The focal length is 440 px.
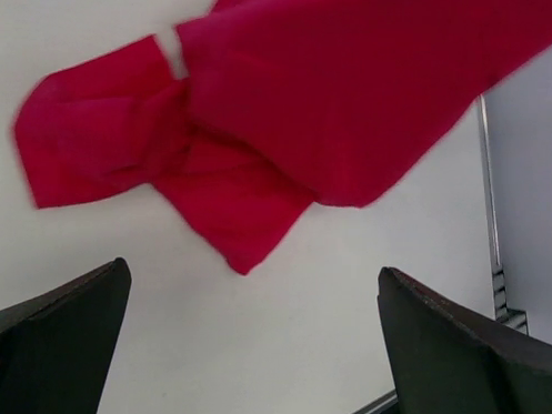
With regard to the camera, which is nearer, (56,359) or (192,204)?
(56,359)

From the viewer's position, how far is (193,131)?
36.9 cm

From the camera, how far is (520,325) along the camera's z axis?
73.7cm

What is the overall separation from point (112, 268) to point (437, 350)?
0.097 metres

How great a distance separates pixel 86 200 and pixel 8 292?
8.5cm

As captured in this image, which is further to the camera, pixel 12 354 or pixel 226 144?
pixel 226 144

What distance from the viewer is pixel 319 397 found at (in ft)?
1.547

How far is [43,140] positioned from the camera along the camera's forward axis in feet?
1.011

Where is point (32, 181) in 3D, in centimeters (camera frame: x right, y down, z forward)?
(-17.8, -1.9, 31.4)

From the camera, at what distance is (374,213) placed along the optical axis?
53.1 cm

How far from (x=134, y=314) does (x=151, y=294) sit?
0.069ft

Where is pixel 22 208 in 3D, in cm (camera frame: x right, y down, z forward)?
(-18.5, 0.1, 31.2)

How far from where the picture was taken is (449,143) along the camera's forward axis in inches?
24.78

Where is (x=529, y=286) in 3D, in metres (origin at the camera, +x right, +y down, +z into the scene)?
(0.429, 0.136, 0.732)

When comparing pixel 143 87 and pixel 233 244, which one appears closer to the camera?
pixel 143 87

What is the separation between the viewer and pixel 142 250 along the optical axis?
36.2 centimetres

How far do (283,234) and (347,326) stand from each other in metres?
0.147

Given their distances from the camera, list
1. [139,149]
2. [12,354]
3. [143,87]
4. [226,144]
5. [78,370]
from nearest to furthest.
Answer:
[12,354] < [78,370] < [139,149] < [143,87] < [226,144]

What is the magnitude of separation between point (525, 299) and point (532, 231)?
121 mm

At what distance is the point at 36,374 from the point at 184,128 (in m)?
0.285

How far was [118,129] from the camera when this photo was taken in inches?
11.99

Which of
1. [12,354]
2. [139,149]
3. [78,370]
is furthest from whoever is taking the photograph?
[139,149]

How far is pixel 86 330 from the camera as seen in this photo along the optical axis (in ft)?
0.371
